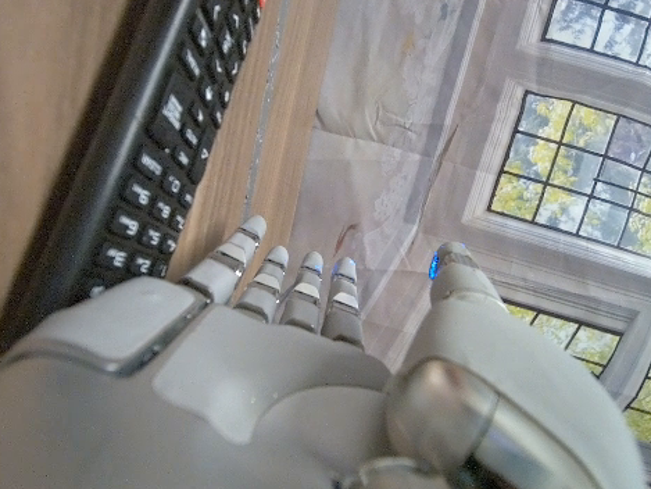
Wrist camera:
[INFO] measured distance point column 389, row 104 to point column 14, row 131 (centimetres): 47.5
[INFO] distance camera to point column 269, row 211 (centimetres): 32.1
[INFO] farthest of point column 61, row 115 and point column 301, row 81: point column 301, row 81
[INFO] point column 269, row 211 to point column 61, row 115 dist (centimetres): 24.5
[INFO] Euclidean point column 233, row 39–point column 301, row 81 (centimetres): 24.2
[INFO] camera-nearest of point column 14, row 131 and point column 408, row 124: point column 14, row 131
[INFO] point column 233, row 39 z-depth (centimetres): 11.6
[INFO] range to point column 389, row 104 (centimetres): 47.8
